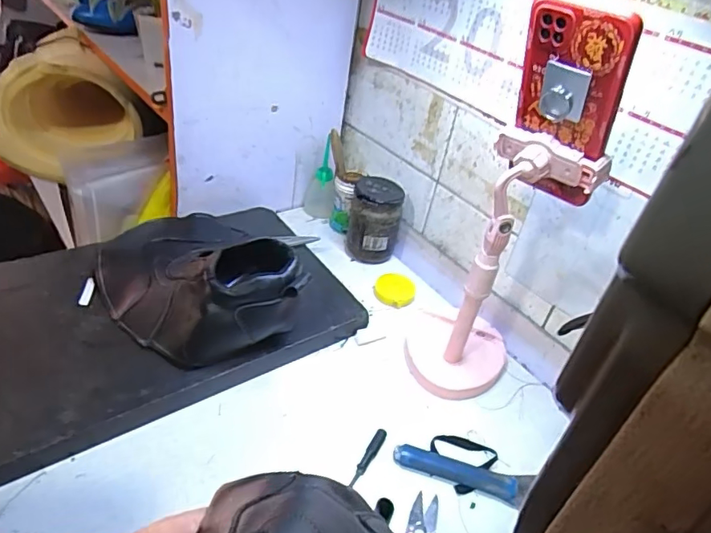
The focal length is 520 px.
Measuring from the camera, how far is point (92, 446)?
0.441 meters

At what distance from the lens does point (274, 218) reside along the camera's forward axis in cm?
73.0

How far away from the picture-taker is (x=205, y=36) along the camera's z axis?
56.6 cm

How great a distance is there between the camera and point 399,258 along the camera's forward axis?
0.729m

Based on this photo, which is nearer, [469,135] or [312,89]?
[469,135]

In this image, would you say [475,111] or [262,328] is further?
[475,111]

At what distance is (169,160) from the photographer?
2.122 feet

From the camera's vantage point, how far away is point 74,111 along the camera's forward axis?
33.64 inches

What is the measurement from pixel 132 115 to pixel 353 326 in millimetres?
465

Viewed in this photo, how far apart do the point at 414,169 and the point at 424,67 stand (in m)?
0.126

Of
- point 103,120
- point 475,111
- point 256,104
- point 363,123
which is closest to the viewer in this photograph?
point 475,111

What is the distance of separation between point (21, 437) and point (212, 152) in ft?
1.247

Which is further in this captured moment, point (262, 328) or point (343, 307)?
point (343, 307)

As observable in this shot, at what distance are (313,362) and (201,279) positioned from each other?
5.72 inches

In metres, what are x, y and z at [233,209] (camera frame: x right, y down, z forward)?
(-0.169, -0.078, 0.717)

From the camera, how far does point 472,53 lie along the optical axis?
562 mm

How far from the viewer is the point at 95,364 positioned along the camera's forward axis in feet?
1.576

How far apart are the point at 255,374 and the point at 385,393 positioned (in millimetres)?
133

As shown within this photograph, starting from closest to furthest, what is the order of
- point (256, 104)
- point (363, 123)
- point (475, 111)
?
point (475, 111) < point (256, 104) < point (363, 123)

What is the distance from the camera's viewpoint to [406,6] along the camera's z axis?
0.616 m

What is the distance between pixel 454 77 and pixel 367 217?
0.191 metres

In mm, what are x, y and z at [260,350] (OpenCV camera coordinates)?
(-94, 83, 514)

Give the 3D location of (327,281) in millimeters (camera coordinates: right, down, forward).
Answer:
(-33, 18, 622)
